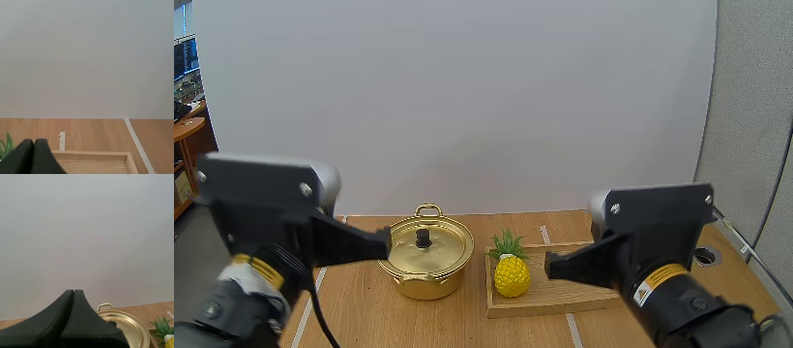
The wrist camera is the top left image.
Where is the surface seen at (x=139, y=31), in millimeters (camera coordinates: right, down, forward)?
(109, -118, 451)

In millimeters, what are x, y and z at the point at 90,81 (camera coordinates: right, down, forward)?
(6, -12, 491)

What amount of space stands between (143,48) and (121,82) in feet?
0.302

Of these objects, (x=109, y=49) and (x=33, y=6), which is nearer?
(x=33, y=6)

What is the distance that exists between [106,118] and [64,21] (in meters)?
0.266

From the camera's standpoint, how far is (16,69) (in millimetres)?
460

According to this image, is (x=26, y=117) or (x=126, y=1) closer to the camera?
(x=126, y=1)

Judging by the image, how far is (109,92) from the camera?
508mm

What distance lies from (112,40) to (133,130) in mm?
218

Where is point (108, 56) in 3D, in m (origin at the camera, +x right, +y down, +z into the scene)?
(0.046, -0.068, 0.468)

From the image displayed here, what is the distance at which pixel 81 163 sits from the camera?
375 mm

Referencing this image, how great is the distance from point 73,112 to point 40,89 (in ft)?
0.350

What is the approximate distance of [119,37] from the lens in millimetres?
452

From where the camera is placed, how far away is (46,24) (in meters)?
0.422

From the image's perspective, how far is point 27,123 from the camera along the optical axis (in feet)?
1.629

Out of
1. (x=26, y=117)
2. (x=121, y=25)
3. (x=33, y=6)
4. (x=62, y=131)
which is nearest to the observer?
(x=33, y=6)

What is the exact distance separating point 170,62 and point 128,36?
121mm

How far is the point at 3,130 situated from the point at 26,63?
0.172m

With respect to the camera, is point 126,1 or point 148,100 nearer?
point 126,1

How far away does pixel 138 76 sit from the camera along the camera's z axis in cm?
49.8

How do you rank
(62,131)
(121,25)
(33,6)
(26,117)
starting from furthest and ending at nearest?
(26,117) > (62,131) > (121,25) > (33,6)

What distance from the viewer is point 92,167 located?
0.369 meters

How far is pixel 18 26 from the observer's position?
0.418m
